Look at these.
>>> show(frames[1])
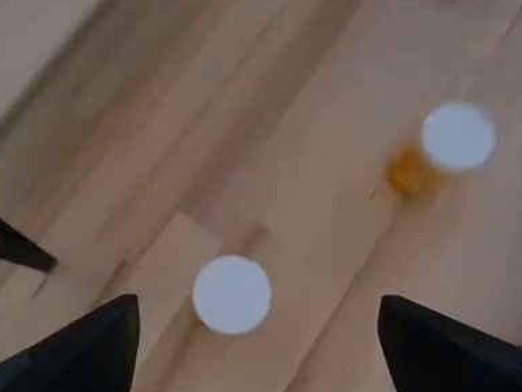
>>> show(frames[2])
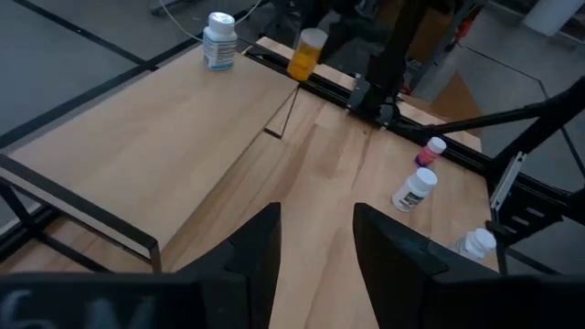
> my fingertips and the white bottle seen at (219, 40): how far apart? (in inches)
approx. 17.6 inches
